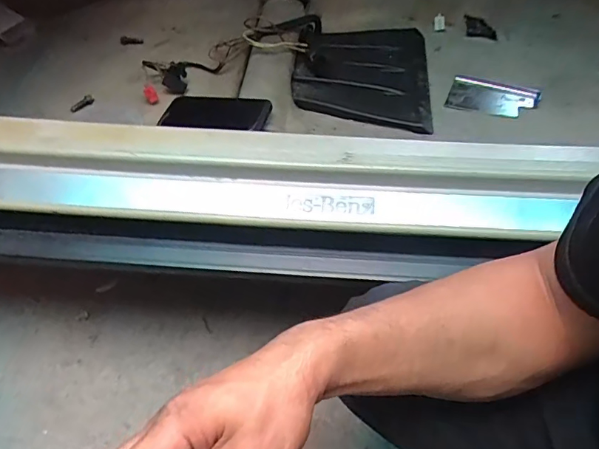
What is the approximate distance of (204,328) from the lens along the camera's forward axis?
2.573 ft

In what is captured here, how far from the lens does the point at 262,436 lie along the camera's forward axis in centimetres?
25.3

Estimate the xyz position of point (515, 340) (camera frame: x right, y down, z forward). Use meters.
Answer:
(0.153, 0.082, 0.341)

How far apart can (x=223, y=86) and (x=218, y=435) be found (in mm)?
645

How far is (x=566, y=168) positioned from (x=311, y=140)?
0.270 metres

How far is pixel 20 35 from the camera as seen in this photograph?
999mm

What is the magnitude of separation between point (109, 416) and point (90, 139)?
16.14 inches

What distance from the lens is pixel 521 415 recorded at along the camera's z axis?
15.71 inches

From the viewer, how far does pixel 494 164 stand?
1.668 ft

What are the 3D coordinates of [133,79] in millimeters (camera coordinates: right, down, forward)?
(-280, -245, 812)

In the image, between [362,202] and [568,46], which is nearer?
[362,202]

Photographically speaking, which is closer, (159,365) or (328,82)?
(159,365)

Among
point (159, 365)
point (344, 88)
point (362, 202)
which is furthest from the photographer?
point (344, 88)

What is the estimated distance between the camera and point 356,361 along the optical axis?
302 mm

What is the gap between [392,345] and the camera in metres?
0.312

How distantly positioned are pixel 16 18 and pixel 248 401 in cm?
108.1

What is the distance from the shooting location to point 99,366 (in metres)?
0.740

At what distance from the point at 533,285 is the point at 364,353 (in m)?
0.143

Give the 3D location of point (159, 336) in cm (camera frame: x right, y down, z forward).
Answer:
(-22.7, 18.2, 78.2)

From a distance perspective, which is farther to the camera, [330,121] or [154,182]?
[330,121]

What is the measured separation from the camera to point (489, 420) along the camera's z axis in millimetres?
404

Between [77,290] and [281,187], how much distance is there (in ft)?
1.640

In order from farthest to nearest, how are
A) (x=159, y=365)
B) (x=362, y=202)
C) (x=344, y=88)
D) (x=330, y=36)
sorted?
(x=330, y=36) > (x=344, y=88) > (x=159, y=365) > (x=362, y=202)
